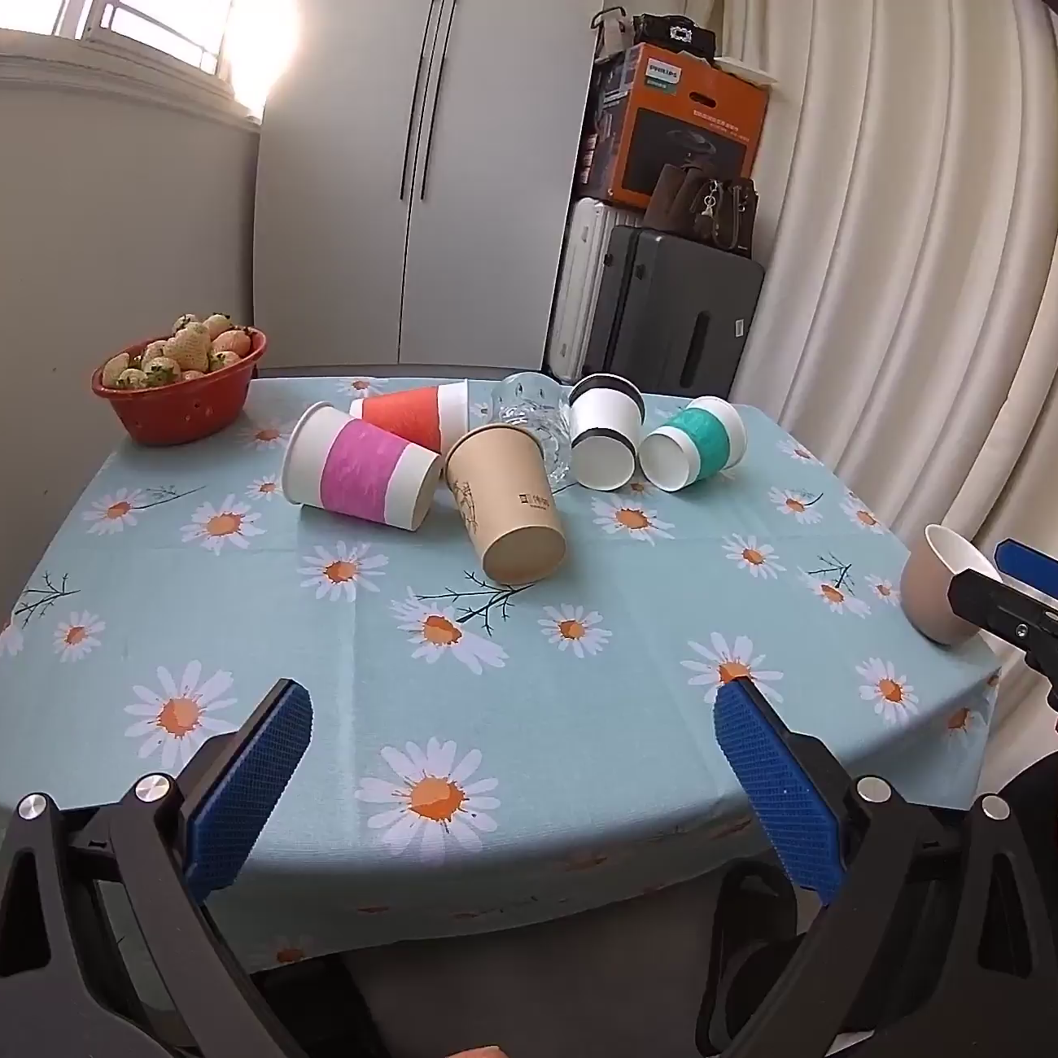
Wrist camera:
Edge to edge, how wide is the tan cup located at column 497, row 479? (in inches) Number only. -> 2.2
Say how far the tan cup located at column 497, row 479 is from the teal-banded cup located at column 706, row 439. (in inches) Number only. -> 8.5
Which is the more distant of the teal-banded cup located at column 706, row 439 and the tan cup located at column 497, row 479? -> teal-banded cup
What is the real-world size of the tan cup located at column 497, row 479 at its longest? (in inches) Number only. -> 4.2
